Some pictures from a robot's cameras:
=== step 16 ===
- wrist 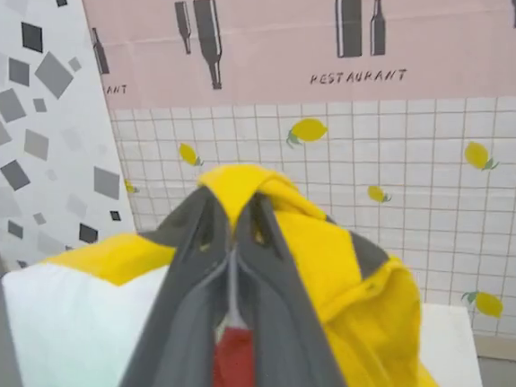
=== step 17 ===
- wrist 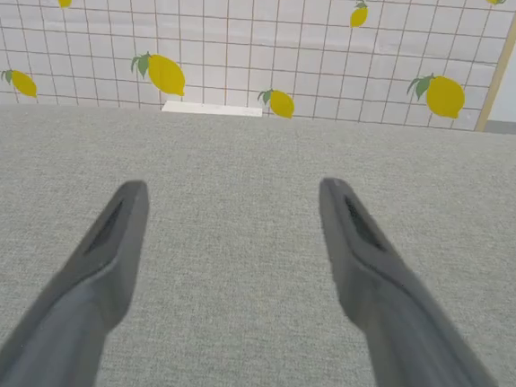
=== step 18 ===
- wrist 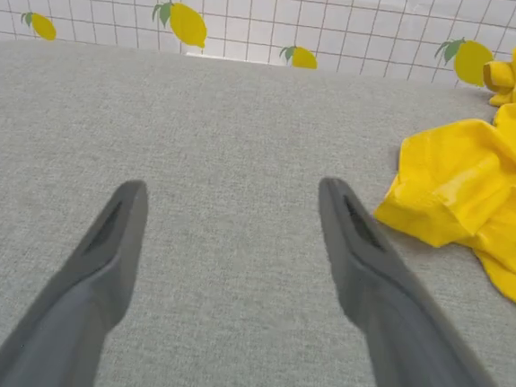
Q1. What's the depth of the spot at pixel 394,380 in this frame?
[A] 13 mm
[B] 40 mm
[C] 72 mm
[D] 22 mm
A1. C

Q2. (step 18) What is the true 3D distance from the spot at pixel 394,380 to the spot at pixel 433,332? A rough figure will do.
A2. 10 mm.

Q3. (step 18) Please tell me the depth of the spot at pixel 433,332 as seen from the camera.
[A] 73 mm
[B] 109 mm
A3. A

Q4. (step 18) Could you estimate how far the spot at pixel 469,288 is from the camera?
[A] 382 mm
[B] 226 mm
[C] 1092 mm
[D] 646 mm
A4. B

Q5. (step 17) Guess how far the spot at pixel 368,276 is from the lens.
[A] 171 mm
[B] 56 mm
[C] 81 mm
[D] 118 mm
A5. C

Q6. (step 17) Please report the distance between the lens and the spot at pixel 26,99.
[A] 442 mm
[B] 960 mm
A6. B

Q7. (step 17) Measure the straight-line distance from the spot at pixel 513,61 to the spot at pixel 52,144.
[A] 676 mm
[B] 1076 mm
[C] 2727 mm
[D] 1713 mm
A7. B

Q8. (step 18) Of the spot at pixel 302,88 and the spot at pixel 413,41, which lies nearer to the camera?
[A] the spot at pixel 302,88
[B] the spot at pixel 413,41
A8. A

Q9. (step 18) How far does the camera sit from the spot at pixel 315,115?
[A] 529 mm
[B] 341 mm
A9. B

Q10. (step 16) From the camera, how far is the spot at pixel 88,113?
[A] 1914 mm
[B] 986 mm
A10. B

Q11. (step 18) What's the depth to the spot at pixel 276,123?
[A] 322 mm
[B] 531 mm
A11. A

